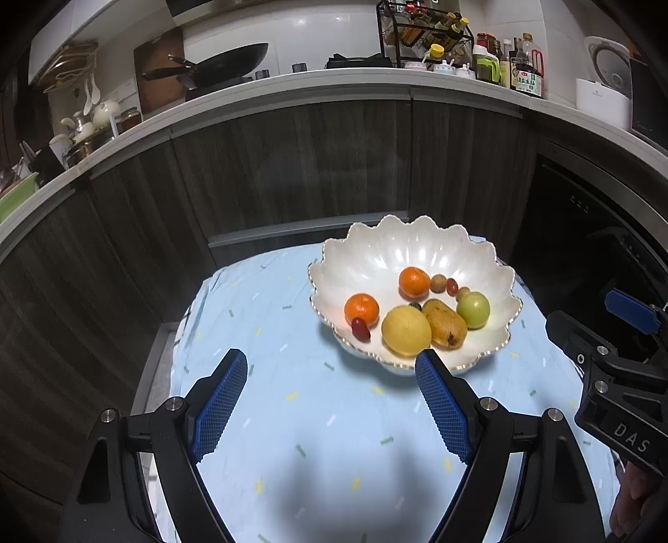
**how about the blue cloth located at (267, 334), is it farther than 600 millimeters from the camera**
nope

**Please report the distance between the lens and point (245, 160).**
546 millimeters

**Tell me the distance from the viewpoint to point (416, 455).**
211 millimeters

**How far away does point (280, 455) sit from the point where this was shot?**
223 millimeters

